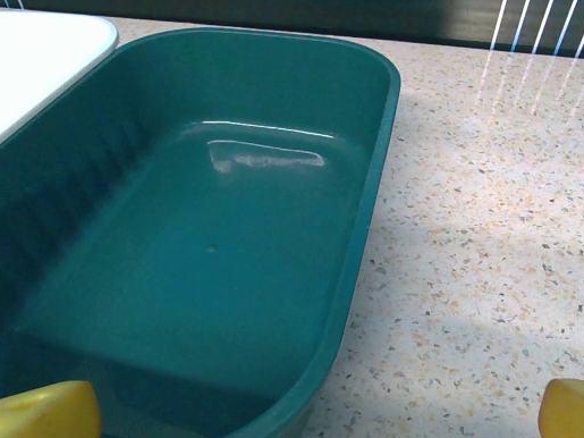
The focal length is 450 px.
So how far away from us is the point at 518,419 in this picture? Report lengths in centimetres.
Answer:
Estimated at 16.5 cm.
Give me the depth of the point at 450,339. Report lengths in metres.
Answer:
Around 0.191 m.
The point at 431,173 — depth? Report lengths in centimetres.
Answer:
About 27.5 cm.
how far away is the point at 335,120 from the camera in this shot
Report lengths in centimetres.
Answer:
Maybe 28.5 cm.
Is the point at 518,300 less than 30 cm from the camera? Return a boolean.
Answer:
True
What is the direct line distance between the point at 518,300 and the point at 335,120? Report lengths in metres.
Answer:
They're about 0.152 m apart.
